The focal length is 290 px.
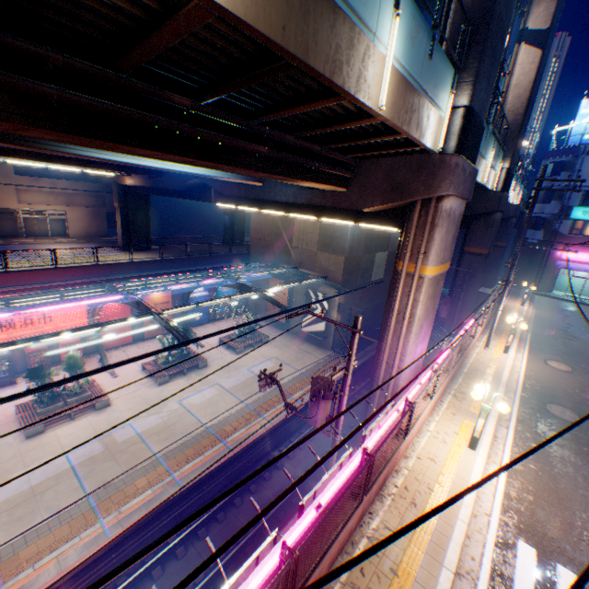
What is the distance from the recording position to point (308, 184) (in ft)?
40.8

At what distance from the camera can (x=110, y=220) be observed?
46.7 metres

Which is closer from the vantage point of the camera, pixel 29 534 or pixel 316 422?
pixel 316 422

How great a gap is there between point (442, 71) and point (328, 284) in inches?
678

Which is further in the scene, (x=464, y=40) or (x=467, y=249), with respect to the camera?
(x=467, y=249)

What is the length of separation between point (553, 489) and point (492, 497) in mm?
2162

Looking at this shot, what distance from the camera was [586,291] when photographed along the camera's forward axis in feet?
114

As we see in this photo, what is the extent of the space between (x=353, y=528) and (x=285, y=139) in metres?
10.6

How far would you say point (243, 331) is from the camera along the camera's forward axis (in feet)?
87.1

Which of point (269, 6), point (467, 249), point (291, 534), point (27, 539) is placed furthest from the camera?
point (467, 249)

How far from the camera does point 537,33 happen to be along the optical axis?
18.7m

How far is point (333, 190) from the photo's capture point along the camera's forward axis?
13609mm

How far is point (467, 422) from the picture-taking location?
10828mm

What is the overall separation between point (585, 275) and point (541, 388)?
2821 cm

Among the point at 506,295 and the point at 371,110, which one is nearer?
the point at 371,110

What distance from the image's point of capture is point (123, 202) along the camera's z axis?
1201 inches

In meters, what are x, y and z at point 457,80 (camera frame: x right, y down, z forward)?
(5.75, -7.54, 10.38)

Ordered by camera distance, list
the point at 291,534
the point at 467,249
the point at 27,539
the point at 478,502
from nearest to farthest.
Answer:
the point at 291,534, the point at 478,502, the point at 27,539, the point at 467,249

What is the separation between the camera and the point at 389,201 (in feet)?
39.5

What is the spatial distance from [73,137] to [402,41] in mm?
7696

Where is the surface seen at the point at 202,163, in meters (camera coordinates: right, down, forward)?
(-2.56, -3.67, 8.23)

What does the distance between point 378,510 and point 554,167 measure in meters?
43.4

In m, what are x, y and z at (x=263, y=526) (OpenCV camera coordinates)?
(-1.40, 10.58, 13.41)
